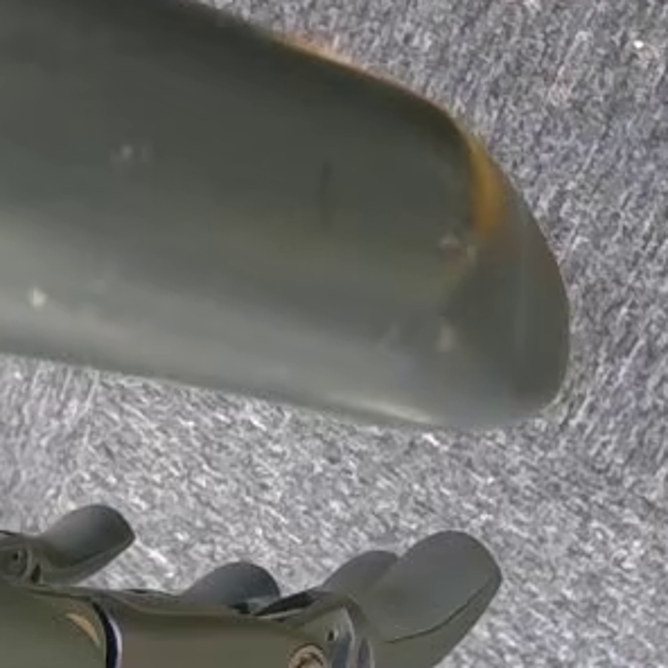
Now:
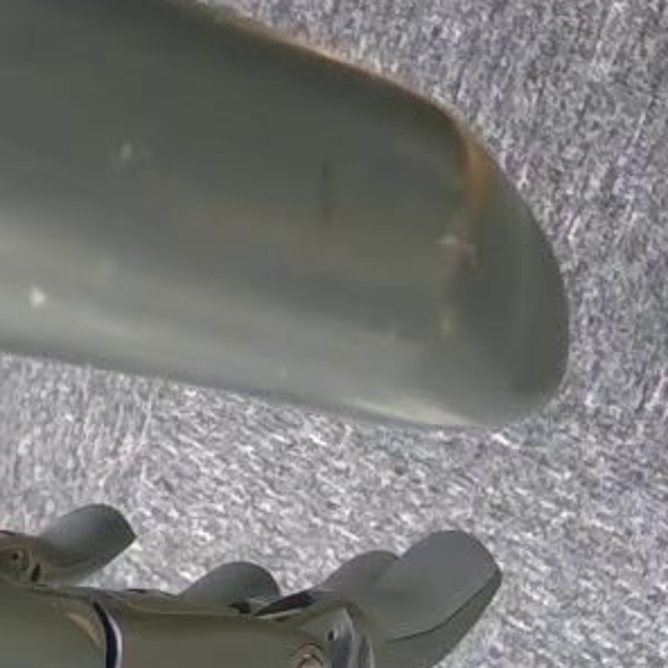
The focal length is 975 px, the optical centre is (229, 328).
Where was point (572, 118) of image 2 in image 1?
[528, 138]
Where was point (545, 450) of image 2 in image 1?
[471, 454]
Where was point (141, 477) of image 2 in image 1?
[83, 440]
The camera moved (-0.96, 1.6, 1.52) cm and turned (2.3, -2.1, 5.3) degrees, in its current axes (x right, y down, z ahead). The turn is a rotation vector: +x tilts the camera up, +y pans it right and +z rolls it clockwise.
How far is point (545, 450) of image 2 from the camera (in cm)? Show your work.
Match in image 1: (471, 454)
Lens distortion: small
With the camera's turn undone = (471, 454) rotated by (-2.3, 2.1, -5.3) degrees = (523, 470)
Disparity in x = 523 - 545 = -22 px
Pixels from centre = 523 - 229 = 294 px
Depth = (focal length × move right - pixels from centre × move ahead) / disparity = (975 × (-0.96) - 294 × 1.52) / (-22) = (-936 - 446.88) / (-22) = -1382.88 / (-22) = 62.9 cm
